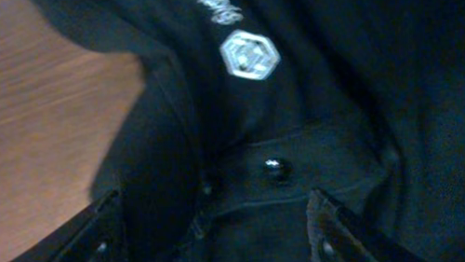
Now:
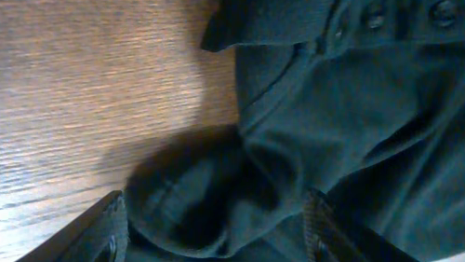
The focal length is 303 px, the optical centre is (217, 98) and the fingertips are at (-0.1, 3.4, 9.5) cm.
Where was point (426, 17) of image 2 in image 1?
[262, 177]
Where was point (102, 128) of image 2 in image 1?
out of view
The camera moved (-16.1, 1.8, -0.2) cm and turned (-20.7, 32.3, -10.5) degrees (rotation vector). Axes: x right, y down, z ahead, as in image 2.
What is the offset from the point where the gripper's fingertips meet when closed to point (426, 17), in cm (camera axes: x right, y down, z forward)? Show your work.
In image 1: (262, 177)
Lens distortion: small
Corrected for the turn = (262, 177) rotated by (20.7, -32.3, 10.5) degrees = (77, 56)
Shift in x = 77 - 426 = -349 px
Pixels from centre = 77 - 217 = -140 px
Depth = (focal length * move right - pixels from centre * move ahead) / shift = (303 * (-16.1) - (-140) * (-0.2)) / (-349) = (-4878.3 - 28) / (-349) = -4906.3 / (-349) = 14.1 cm
Right of the camera = (x - centre x) * depth / focal length = (426 - 217) * 14.1 / 303 = 9.7 cm
Down from the camera = (y - centre y) * depth / focal length = (17 - 98) * 14.1 / 303 = -3.8 cm
Offset = (right, down, depth) - fingertips = (9.7, -3.8, 14.1) - (-0.1, 3.4, 9.5) = (9.8, -7.2, 4.6) cm
Would closing now pinch that exact spot? no
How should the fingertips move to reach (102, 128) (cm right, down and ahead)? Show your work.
In image 1: out of view, so can't triangulate
Estimated depth: about 13.9 cm
Right of the camera = (x - centre x) * depth / focal length = (102 - 217) * 13.9 / 303 = -5.3 cm
Down from the camera = (y - centre y) * depth / focal length = (128 - 98) * 13.9 / 303 = 1.4 cm
Offset = (right, down, depth) - fingertips = (-5.3, 1.4, 13.9) - (-0.1, 3.4, 9.5) = (-5.2, -2.0, 4.4) cm
Would closing now pinch that exact spot? no
